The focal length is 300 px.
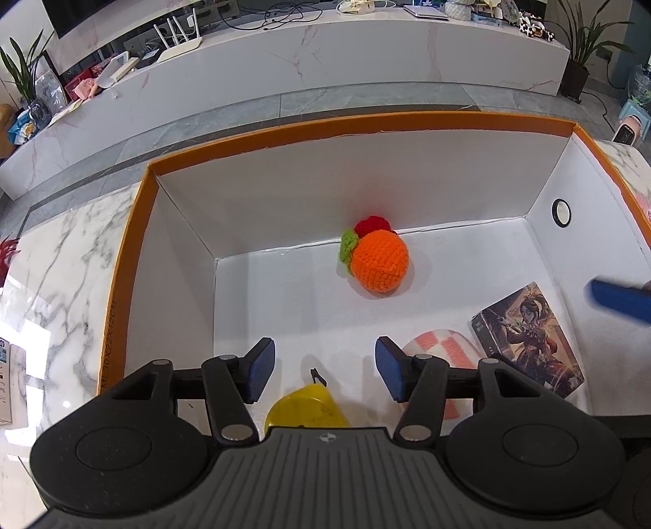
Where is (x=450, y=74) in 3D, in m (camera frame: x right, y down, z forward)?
(0.536, -0.870, 1.037)

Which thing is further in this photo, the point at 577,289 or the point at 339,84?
the point at 339,84

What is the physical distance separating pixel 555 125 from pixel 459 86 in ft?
4.083

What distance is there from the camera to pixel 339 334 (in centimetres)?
21.5

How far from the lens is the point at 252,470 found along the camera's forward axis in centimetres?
4.8

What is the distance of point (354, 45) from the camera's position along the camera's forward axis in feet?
3.073

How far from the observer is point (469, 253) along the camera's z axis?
233 mm

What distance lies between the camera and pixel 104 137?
1.100 meters

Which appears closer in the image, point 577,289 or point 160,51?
point 577,289

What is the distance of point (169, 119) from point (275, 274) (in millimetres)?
1318

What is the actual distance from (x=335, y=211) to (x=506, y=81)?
4.749 feet

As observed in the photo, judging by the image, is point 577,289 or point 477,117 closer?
point 477,117

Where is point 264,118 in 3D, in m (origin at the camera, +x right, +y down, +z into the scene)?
(-0.243, -0.602, 1.046)

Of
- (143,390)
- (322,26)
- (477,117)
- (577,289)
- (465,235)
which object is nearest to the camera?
(143,390)

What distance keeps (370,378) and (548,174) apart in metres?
0.215

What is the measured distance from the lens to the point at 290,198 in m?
0.202

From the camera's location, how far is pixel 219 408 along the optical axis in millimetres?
69

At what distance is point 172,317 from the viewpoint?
168 millimetres

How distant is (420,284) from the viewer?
0.739 ft

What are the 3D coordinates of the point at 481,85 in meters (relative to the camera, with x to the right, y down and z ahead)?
(0.715, -0.873, 1.070)

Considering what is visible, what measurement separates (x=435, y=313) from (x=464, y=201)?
0.300 feet

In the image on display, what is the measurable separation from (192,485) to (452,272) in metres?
0.226

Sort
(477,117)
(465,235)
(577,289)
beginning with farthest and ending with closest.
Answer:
(465,235)
(577,289)
(477,117)
